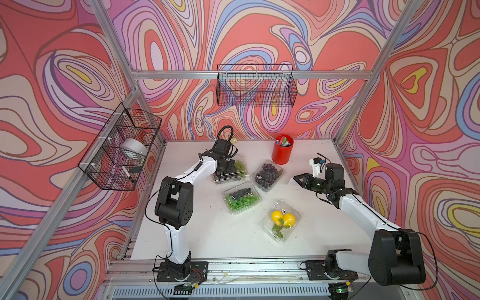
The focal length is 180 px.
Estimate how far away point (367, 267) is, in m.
0.501
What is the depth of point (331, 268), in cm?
67.5
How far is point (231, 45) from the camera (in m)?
0.831
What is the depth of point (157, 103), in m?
1.034
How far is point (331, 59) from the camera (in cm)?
87.7
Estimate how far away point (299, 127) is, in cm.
119.1
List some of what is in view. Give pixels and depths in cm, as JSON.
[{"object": "white tape roll in basket", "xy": [135, 146], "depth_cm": 75.4}]
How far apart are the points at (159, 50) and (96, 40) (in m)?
0.231
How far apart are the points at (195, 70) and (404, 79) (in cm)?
91.6
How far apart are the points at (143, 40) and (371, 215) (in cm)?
107.8
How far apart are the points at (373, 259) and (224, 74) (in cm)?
88.5
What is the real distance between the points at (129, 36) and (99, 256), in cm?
91.4
